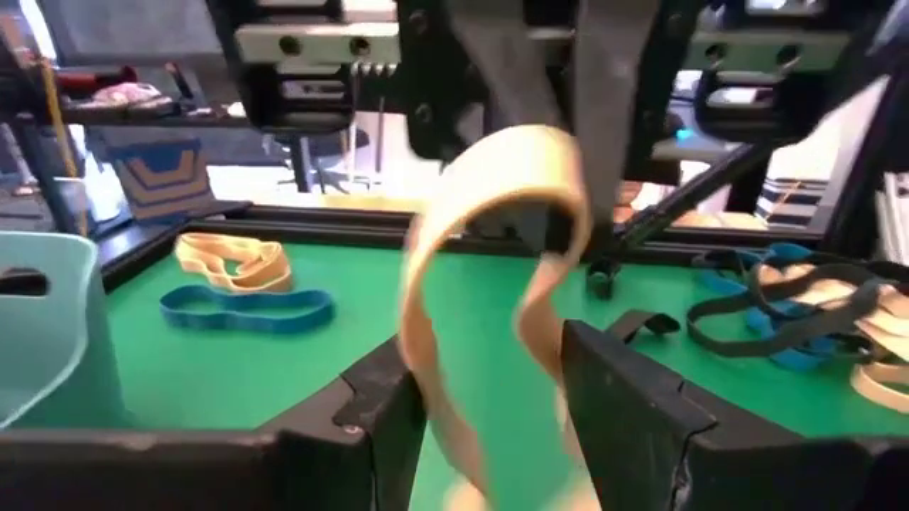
### How far ahead of the fingertips, in the direction they point, is the teal basket located at [54, 325] in cm? Digits only.
14.8

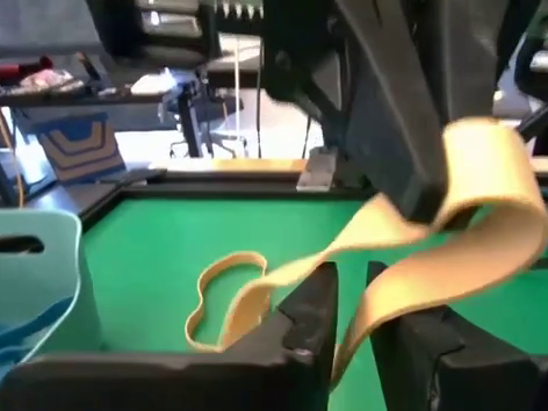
### How far ahead of the fingertips, in the direction they point, is the teal basket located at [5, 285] in cm? Digits only.
18.7

